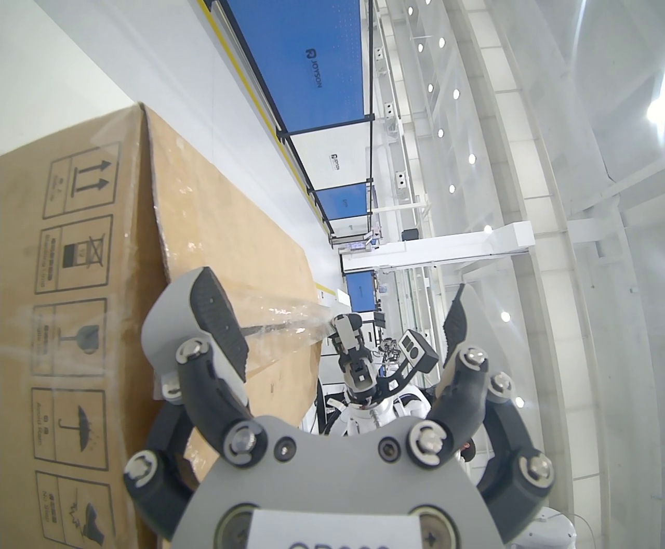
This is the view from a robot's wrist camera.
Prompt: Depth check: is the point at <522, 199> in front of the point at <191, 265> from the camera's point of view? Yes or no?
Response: no

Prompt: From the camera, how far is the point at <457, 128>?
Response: roughly 8.58 m

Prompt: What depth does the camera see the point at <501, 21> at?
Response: roughly 7.31 m

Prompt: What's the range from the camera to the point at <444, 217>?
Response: roughly 8.97 m

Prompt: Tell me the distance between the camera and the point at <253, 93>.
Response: roughly 2.26 m

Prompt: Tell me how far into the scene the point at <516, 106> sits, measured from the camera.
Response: roughly 7.30 m

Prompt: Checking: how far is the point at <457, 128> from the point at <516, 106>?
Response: roughly 1.84 m

